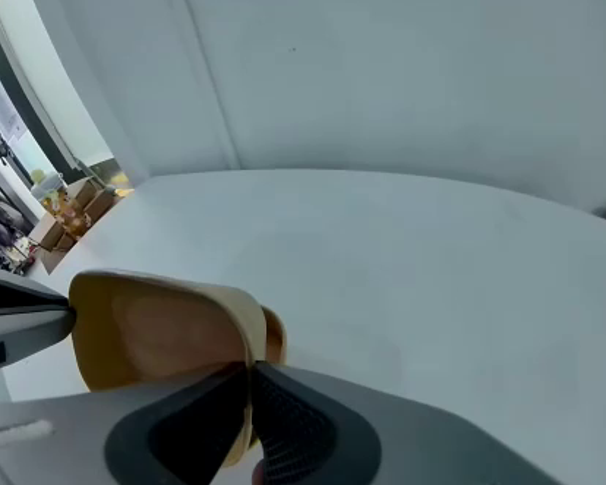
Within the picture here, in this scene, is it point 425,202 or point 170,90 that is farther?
point 170,90

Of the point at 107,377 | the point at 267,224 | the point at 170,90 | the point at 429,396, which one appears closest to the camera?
the point at 107,377

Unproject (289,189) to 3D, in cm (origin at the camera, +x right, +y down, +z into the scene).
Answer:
(-2.3, -9.2, 38.3)

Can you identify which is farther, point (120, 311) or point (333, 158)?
point (333, 158)

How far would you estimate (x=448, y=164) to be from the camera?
1.376ft

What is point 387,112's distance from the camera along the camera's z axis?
37.7 centimetres

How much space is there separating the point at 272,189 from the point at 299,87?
0.20 metres

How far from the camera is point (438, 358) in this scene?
0.598 ft

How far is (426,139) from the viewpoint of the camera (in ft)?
1.30

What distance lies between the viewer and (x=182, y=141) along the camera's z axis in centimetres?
46.3

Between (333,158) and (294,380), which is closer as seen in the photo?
(294,380)

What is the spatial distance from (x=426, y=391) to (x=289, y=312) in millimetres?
150

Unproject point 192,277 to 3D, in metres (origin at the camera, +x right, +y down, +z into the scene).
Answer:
(-0.147, 0.047, 0.269)

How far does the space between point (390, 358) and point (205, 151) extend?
53.9 centimetres

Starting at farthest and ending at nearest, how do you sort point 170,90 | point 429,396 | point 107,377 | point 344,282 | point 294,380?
point 170,90 > point 344,282 > point 429,396 > point 107,377 > point 294,380

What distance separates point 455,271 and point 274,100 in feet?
1.34

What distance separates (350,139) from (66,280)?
0.64 metres

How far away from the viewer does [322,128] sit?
41.9cm

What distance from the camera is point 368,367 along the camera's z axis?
185 millimetres

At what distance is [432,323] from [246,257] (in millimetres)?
228

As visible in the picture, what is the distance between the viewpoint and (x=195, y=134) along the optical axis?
44.8 cm

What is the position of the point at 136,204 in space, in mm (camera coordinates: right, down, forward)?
(-392, -99, 432)

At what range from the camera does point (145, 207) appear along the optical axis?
0.42 metres
